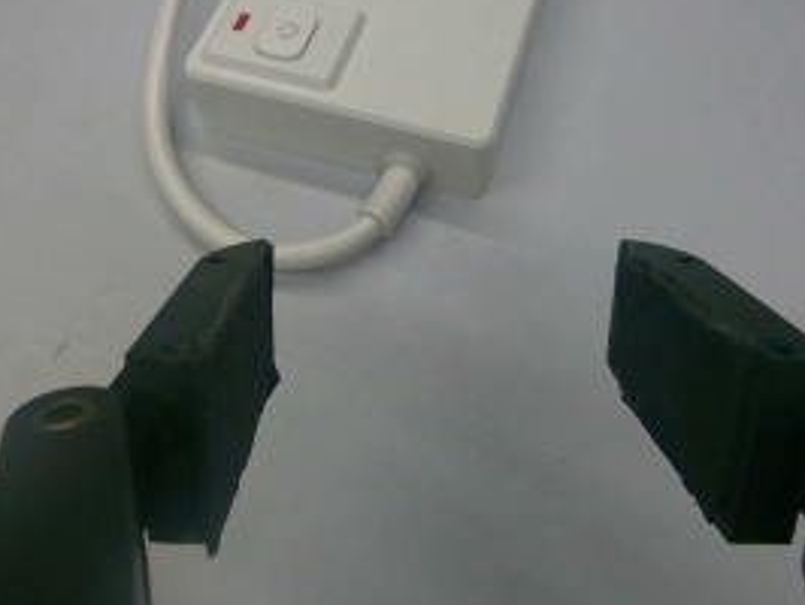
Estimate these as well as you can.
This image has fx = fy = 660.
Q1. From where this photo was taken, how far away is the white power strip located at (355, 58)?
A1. About 17.4 cm from the camera.

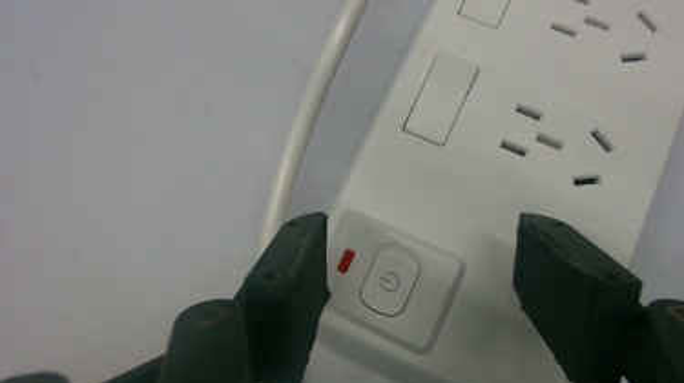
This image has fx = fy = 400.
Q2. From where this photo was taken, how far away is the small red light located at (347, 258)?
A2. About 11.2 cm from the camera.

